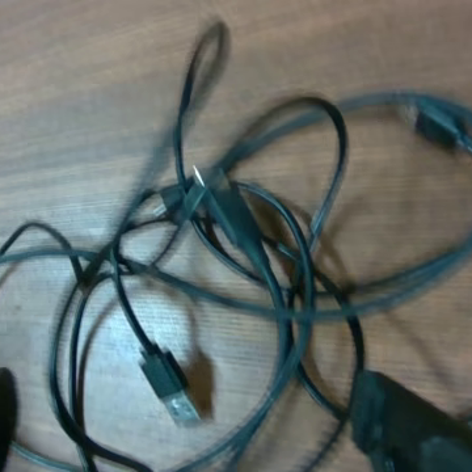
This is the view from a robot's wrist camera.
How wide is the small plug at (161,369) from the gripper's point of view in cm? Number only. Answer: 1.3
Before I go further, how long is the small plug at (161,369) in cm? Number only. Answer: 3.2
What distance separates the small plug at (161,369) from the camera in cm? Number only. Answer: 17.0
